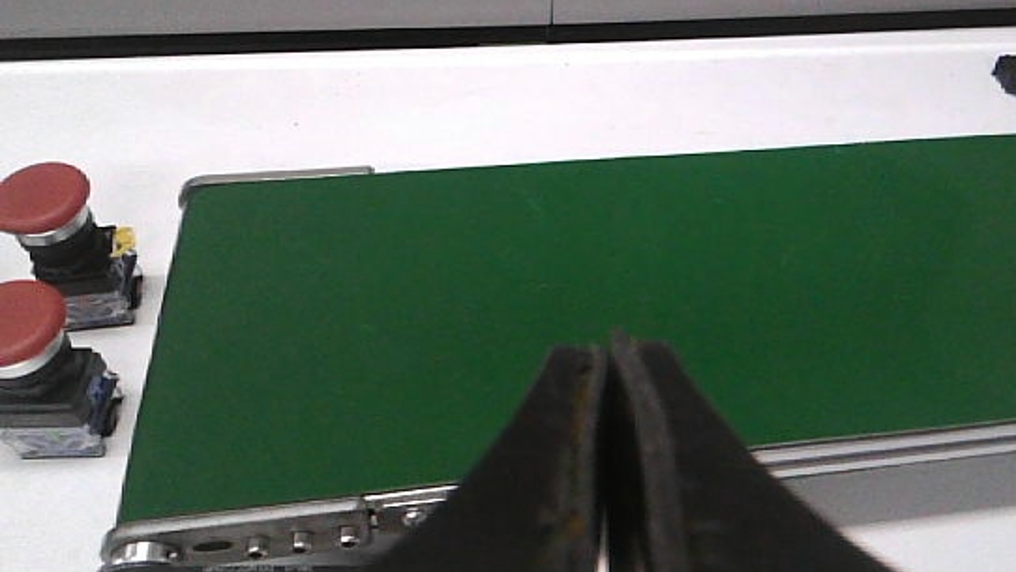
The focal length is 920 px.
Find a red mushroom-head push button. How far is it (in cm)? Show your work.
Pixel: (30, 304)
Opposite edges: (33, 282), (33, 370)
Size in pixels = 370 - 282 = 88 px
Real size ≈ 3.3 cm
Depth = focal length × real size / size in pixels = 920 × 3.3 / 88 = 34.5 cm
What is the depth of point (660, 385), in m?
0.103
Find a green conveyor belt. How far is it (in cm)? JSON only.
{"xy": [357, 329], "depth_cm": 34.5}
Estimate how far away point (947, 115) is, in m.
0.562
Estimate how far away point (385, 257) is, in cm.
36.9
